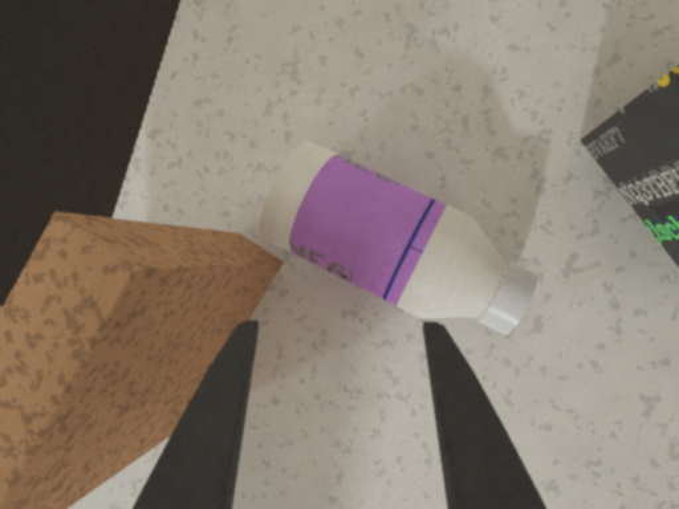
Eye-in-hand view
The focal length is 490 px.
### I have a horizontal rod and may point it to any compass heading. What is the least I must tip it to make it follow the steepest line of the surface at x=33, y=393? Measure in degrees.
approx. 0 degrees

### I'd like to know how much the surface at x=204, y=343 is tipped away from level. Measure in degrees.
approx. 90 degrees

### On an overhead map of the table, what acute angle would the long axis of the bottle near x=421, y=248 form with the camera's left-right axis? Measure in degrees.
approx. 26 degrees

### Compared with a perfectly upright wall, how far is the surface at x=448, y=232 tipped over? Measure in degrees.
approx. 57 degrees

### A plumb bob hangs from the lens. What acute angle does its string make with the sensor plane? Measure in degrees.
approx. 80 degrees

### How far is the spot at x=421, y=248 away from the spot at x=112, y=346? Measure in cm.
approx. 12 cm

